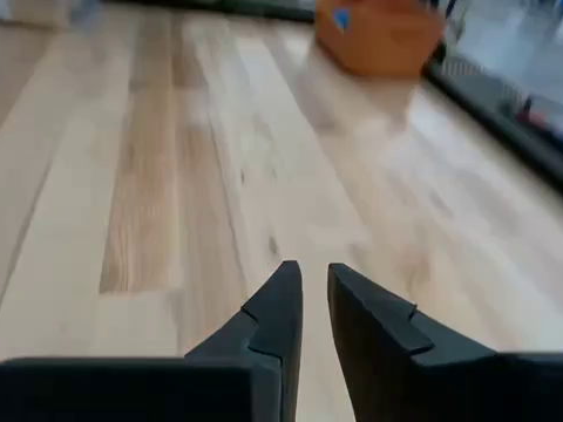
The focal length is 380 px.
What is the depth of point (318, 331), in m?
0.210
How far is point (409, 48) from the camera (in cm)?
50.2
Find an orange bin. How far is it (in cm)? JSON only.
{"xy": [380, 34], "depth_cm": 47.7}
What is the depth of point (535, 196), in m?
0.367
